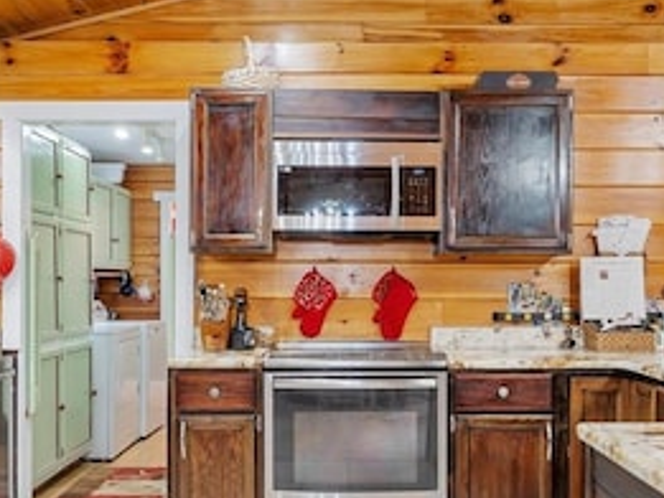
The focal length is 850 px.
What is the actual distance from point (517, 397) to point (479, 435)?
0.23m

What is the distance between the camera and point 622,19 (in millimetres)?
4232

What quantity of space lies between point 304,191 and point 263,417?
3.53 ft

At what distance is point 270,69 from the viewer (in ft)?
13.7

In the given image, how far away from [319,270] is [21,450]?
175 centimetres

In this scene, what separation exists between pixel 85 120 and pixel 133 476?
230 centimetres

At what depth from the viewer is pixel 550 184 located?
3876 mm

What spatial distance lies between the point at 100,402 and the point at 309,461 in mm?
2684

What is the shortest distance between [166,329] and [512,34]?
12.8 ft

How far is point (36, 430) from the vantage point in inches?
181

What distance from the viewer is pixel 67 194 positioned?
5306 mm

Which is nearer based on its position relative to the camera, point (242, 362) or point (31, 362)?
point (242, 362)

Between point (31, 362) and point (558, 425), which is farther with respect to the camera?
point (31, 362)

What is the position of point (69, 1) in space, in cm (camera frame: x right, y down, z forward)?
(-122, -114, 405)

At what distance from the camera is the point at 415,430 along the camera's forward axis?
346 centimetres

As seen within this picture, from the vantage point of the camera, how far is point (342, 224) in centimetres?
391

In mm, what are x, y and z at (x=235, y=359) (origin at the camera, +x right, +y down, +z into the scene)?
(-410, 476, 3574)

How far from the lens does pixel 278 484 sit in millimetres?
3467

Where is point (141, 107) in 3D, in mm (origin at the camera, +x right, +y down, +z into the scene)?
(-926, -676, 4187)

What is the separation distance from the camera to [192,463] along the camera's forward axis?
11.5ft

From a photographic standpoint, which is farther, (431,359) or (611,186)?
(611,186)
